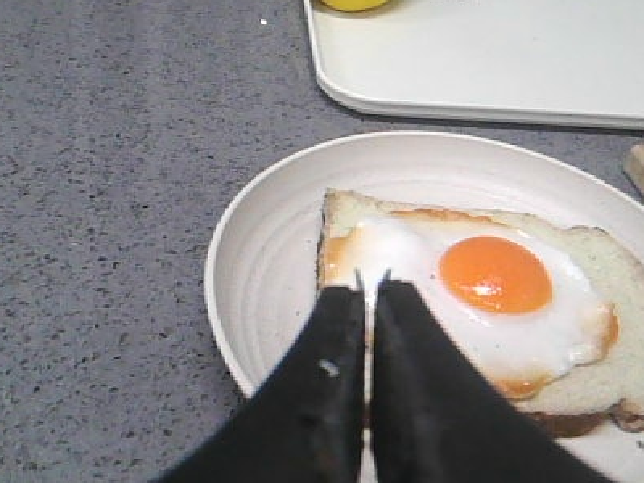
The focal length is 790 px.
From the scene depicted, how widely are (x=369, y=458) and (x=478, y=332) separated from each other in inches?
2.45

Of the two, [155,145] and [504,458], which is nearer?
[504,458]

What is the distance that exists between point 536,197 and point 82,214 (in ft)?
0.647

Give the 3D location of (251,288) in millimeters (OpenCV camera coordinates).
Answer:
(-26, 17, 297)

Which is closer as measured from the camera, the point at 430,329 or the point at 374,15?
the point at 430,329

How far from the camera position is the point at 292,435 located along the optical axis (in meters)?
0.079

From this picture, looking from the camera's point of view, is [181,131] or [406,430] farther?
[181,131]

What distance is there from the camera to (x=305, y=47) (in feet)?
1.550

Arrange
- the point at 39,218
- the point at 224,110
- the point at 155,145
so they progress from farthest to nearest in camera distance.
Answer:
the point at 224,110
the point at 155,145
the point at 39,218

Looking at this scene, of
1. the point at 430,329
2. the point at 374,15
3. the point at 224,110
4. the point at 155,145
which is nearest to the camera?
the point at 430,329

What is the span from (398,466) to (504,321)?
196 millimetres

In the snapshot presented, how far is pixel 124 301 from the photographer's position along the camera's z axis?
0.297 meters

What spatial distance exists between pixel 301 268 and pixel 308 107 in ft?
0.438

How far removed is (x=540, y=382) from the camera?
0.863 ft

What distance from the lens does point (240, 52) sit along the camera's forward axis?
45.8cm

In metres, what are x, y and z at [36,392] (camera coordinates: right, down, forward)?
(-0.090, 0.047, 0.265)

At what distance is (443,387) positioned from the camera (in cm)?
8.8

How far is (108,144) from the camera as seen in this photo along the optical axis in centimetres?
37.1

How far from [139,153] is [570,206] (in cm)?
19.8

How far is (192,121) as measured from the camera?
1.296ft

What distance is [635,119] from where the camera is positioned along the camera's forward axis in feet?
1.412

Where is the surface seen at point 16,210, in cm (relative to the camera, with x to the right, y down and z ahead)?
(-12.3, -1.3, 32.9)

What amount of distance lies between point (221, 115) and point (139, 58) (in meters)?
0.071
